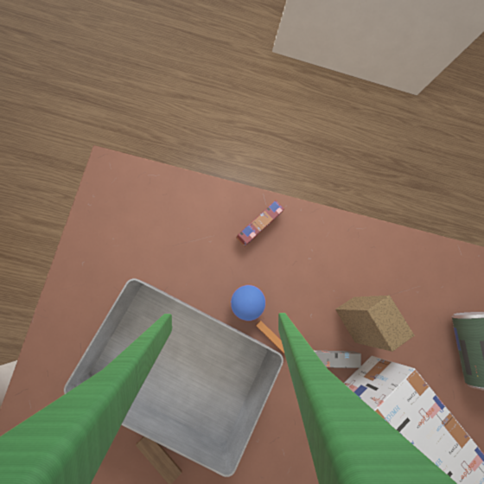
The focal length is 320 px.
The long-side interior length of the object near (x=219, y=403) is 24 centimeters.
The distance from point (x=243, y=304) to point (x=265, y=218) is 16 centimeters.
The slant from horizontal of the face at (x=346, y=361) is 0 degrees.
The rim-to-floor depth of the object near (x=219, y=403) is 10 centimeters.
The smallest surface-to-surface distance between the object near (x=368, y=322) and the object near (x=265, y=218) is 19 centimeters.
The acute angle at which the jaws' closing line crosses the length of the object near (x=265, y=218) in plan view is 43 degrees.
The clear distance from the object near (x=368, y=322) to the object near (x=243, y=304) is 13 centimeters.
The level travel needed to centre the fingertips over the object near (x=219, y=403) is 9 centimeters.
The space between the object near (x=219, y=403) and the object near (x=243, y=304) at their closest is 2 centimeters.
